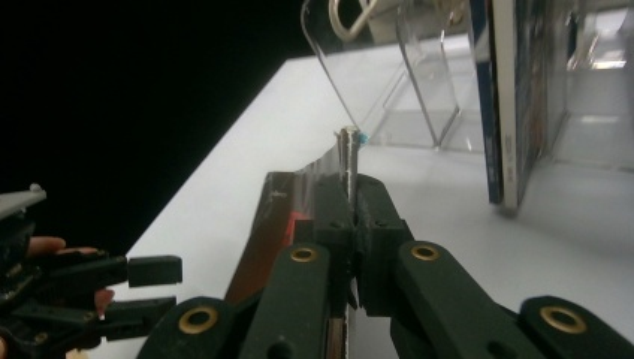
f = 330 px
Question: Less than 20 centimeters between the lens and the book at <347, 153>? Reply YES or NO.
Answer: YES.

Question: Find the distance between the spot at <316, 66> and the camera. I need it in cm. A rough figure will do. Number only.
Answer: 51

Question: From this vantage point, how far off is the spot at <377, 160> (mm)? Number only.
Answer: 314

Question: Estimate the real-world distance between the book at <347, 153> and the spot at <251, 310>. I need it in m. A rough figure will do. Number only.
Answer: 0.06

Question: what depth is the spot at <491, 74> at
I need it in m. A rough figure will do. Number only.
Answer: 0.14

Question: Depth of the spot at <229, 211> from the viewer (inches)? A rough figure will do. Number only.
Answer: 15

